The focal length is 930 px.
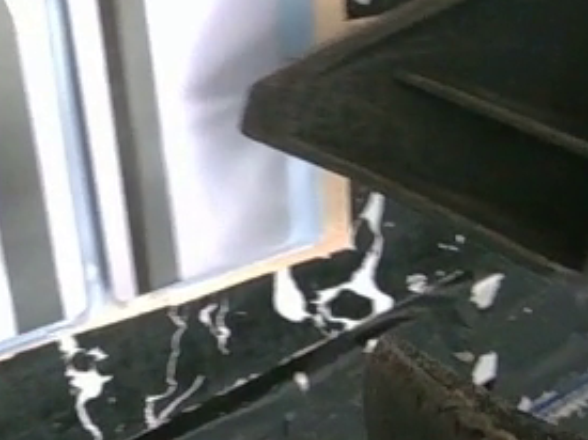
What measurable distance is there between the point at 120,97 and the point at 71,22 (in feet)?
0.070

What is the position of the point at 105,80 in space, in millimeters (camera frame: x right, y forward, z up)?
(-43, 208, 32)

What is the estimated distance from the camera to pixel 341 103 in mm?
197

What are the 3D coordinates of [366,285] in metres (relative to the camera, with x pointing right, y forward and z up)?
(0.021, 0.285, -0.020)

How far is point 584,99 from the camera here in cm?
17.9

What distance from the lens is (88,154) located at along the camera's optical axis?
211 mm

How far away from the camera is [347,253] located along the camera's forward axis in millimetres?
277

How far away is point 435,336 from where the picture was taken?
0.310m

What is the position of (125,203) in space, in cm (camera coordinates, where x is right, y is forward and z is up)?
(-4.1, 22.1, 0.4)

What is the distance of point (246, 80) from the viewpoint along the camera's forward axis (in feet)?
0.764

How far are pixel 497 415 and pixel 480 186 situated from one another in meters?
0.088

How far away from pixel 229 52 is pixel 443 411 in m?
0.135

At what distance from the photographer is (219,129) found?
0.232 meters

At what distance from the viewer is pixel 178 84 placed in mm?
221

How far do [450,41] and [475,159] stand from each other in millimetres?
23

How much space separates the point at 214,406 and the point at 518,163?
12.4cm

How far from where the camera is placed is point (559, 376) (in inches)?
13.86
